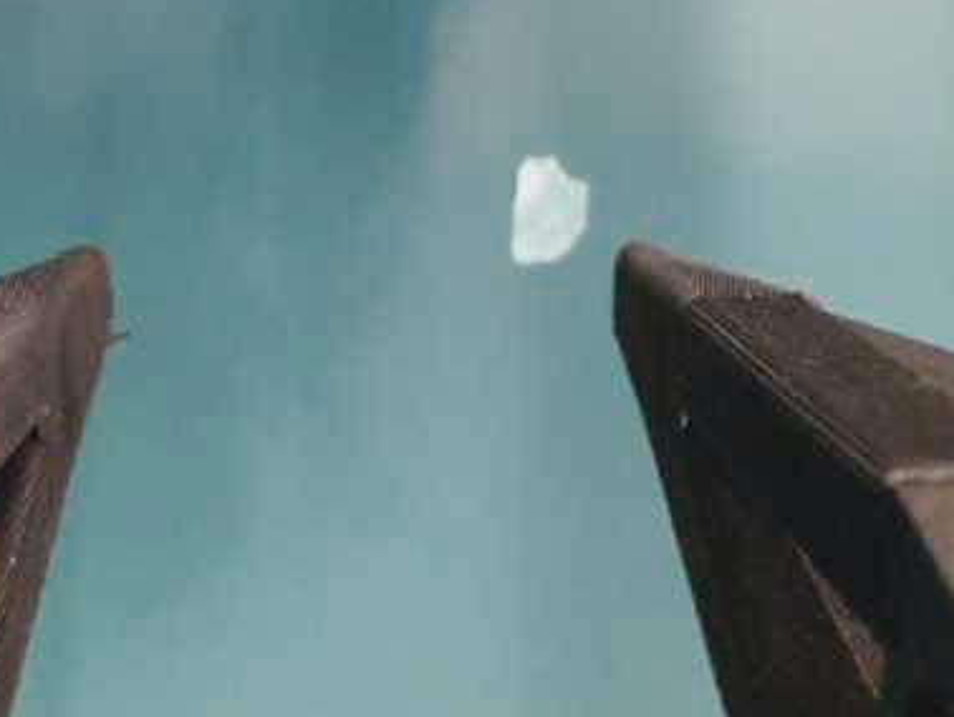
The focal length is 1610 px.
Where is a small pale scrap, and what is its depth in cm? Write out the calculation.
Location: (546, 210)
Edge pixels: (546, 265), (555, 155)
Apparent size = √((555 − 546)² + (265 − 155)²) = 110 px
Real size ≈ 1.9 cm
Distance from the camera = focal length × real size / apparent size = 1610 × 1.9 / 110 = 27.8 cm
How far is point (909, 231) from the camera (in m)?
0.266
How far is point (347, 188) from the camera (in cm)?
27.0
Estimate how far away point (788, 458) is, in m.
0.104
